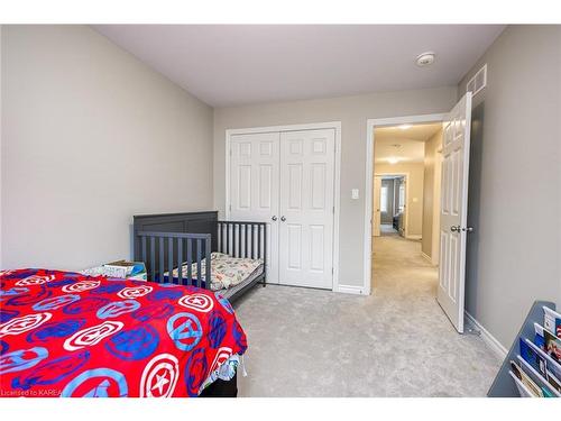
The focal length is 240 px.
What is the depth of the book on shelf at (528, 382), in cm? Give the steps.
Edge pixels: (510, 362), (542, 397)
Physical size ~ 21.6 cm
Apparent size = sqrt((542 - 510)**2 + (397 - 362)**2) = 47 px
Depth = focal length * physical size / apparent size = 240 * 21.6 / 47 = 110.3 cm
